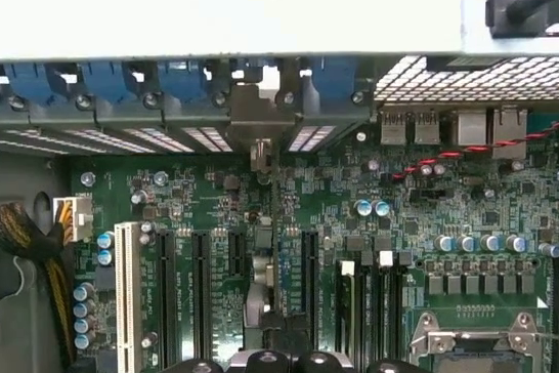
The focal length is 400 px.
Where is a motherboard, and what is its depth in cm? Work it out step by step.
Position in the image: (420, 264)
Opposite edges: (76, 252), (555, 274)
Apparent size = √((555 - 76)² + (274 - 252)²) = 480 px
Actual size ≈ 27.6 cm
Distance = focal length · actual size / apparent size = 400 · 27.6 / 480 = 23.0 cm
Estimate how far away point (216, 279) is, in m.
0.23
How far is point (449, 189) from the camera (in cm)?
22.5
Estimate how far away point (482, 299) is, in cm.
22.9
